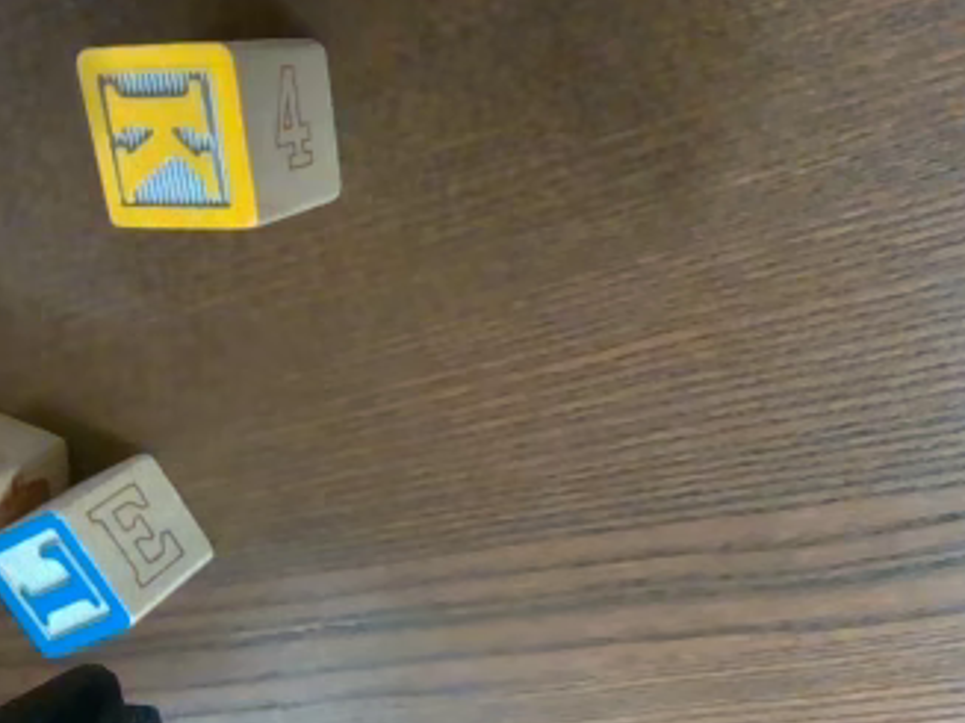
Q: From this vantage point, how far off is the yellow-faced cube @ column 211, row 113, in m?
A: 0.155
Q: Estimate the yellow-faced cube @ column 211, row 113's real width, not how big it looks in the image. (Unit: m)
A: 0.041
